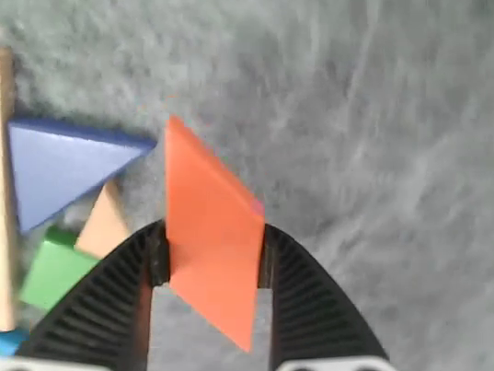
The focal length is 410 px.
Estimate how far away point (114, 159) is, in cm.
14.2
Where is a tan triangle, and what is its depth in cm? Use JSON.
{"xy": [103, 224], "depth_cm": 15.5}
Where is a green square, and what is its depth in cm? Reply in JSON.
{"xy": [55, 272], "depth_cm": 16.5}
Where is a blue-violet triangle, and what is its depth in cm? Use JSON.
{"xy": [55, 167], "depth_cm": 14.4}
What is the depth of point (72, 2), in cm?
12.5
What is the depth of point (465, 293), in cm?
17.4
